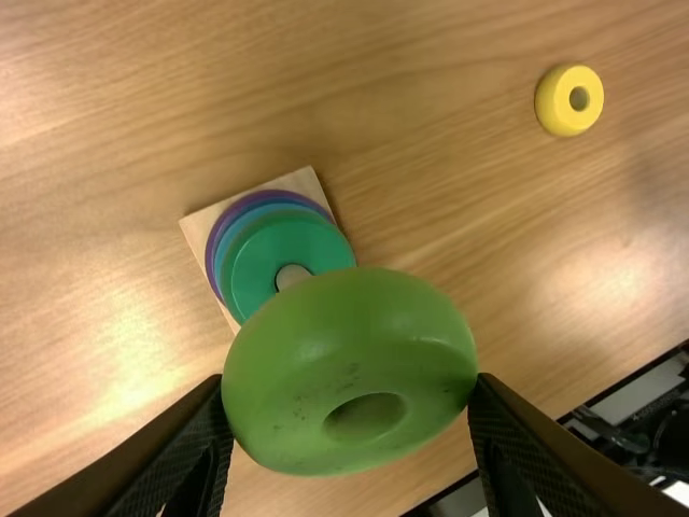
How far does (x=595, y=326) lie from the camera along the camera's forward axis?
353mm

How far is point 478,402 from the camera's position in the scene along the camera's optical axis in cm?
8.7

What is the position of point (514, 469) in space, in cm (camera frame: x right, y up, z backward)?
(2.9, -3.7, -7.2)

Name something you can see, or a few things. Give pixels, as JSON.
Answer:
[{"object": "light green ring", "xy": [345, 354]}, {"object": "dark green ring", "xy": [282, 253]}, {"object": "wooden peg", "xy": [291, 276]}]

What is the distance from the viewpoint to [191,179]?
25.1 cm

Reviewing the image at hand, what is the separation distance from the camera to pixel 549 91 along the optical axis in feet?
0.957

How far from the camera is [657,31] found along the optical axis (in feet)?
1.078

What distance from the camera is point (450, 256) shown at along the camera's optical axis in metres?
0.306

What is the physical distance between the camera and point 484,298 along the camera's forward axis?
31.9cm

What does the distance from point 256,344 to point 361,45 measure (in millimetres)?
244

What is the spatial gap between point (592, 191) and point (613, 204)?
0.024m

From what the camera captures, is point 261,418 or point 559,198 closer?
point 261,418

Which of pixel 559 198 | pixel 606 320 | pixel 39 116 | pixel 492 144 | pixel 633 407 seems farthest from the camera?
pixel 633 407

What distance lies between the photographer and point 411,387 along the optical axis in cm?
8.0

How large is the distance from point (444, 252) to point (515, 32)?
16.3 cm

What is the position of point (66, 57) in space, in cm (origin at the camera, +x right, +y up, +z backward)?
(-15.3, 10.8, -22.5)

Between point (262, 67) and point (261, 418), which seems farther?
point (262, 67)
